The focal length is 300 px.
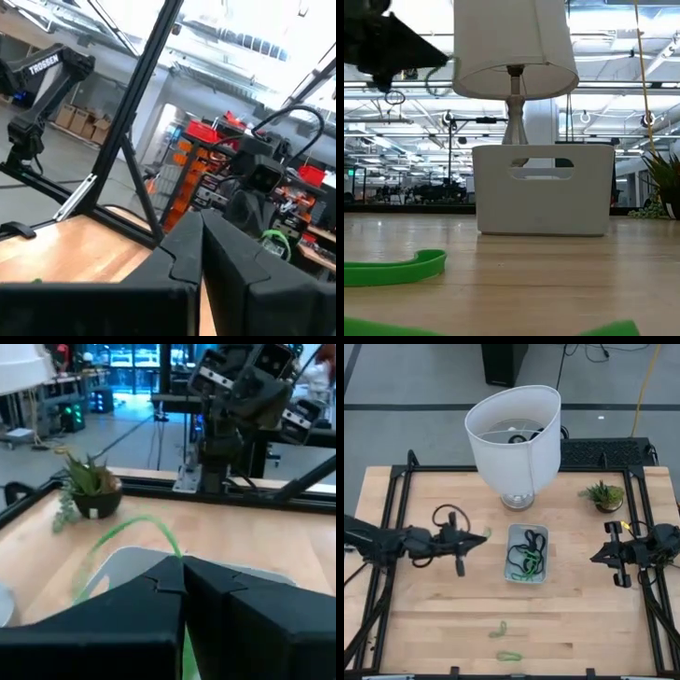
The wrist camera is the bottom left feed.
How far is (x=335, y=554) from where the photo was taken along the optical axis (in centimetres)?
49.0

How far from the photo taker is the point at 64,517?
1.804 feet

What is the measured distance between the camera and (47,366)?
0.715 ft

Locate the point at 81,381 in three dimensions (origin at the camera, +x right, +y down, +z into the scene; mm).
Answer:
(-1259, -1894, 4332)

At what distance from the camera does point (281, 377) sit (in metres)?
0.43

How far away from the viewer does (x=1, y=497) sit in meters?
2.58

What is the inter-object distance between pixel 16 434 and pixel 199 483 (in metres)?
3.68

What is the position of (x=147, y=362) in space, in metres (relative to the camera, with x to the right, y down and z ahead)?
(-0.292, -2.128, 4.320)

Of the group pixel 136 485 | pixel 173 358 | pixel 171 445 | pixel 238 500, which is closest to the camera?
pixel 238 500

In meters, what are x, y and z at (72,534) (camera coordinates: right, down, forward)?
(-0.168, 0.040, 0.520)

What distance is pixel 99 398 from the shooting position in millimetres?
4463

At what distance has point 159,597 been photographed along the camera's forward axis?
6.4 cm

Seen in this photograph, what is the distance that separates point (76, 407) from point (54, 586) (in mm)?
4278

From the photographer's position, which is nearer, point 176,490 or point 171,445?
point 176,490

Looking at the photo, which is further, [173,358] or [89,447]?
[89,447]

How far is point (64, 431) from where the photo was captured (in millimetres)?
4188

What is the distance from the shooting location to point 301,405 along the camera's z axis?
1.424ft

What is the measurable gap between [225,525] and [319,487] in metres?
0.30

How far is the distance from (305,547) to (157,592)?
0.49 m

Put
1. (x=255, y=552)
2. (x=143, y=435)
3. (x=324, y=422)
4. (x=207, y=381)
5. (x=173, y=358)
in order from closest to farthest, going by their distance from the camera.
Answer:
(x=207, y=381)
(x=255, y=552)
(x=324, y=422)
(x=173, y=358)
(x=143, y=435)

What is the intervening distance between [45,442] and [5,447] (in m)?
0.59

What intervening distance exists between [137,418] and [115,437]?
2.368ft
